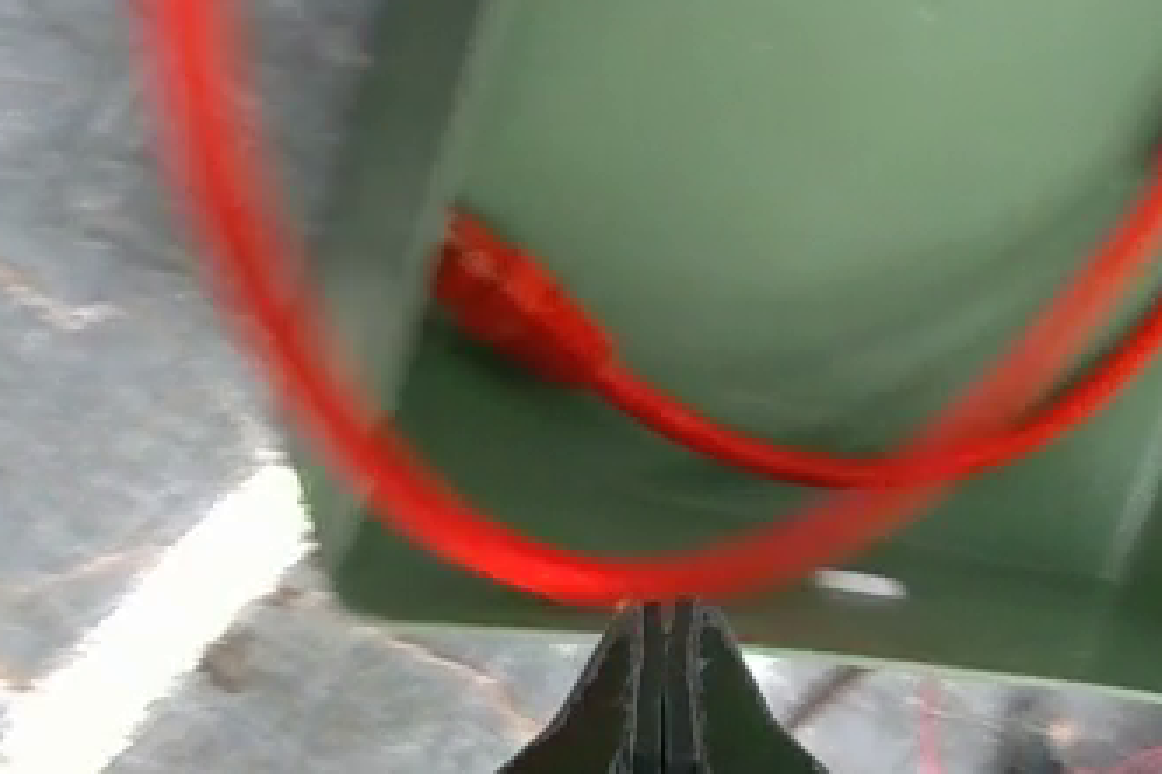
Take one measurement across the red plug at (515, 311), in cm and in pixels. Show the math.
Real size ≈ 1.5 cm
Opposite edges: (491, 347), (544, 270)
Apparent size = sqrt((544 - 491)^2 + (347 - 270)^2) = 93 px
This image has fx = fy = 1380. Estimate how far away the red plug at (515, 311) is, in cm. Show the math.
Depth = focal length * real size / apparent size = 1380 * 1.5 / 93 = 22.3 cm
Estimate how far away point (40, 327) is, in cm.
19.8
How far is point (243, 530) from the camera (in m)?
0.220
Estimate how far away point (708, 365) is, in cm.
24.1
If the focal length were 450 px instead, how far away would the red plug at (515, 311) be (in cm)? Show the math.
Depth = focal length * real size / apparent size = 450 * 1.5 / 93 = 7.3 cm
